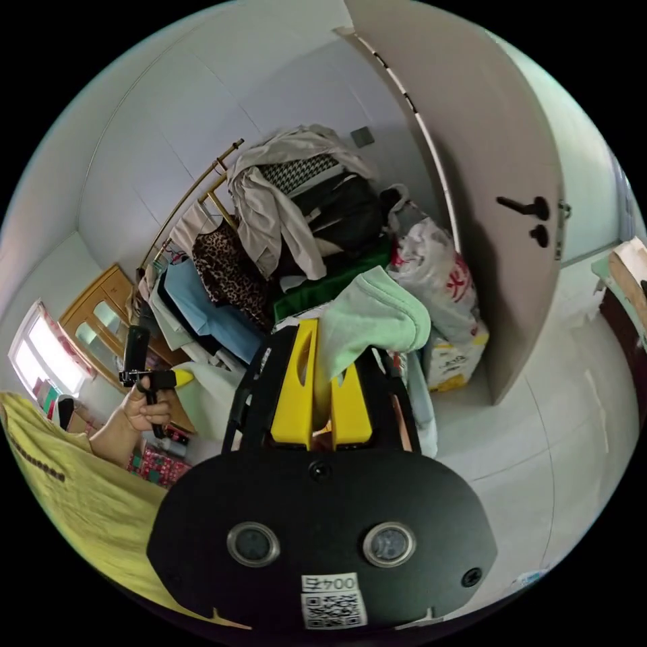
camera-to-surface at [172, 251] distance:
87.0 centimetres
the surface at [358, 206] depth estimate:
58.1 centimetres
the surface at [218, 311] depth from viewpoint:
94.6 centimetres
estimated depth of the surface at [189, 227]:
74.7 centimetres
